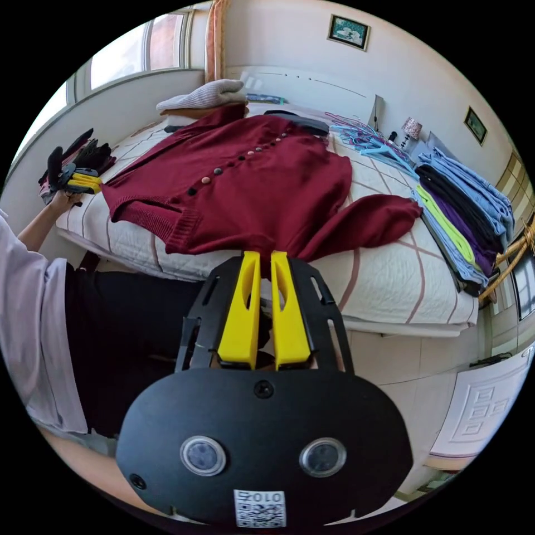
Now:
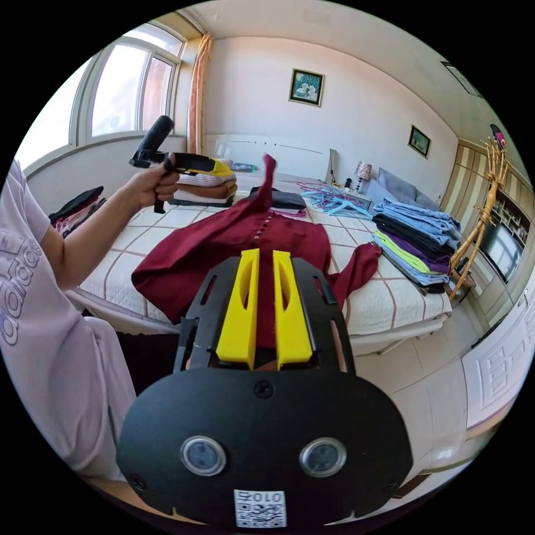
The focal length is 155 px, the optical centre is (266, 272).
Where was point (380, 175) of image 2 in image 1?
[430, 140]
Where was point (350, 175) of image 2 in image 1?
[396, 128]
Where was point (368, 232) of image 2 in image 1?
[407, 187]
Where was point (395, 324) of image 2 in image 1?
[415, 318]
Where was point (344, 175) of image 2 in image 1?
[389, 127]
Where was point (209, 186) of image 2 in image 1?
[207, 107]
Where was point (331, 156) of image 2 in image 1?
[377, 103]
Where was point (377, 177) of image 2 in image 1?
[426, 140]
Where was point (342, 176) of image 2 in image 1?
[387, 127]
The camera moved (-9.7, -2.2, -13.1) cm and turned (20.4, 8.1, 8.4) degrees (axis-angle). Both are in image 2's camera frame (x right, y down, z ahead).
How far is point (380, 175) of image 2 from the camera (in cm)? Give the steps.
Match in image 1: (430, 140)
Lens distortion: too large to triangulate
Depth ~ 170.5 cm
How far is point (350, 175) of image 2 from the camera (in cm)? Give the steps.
Match in image 1: (396, 128)
Lens distortion: too large to triangulate
Depth ~ 188.2 cm
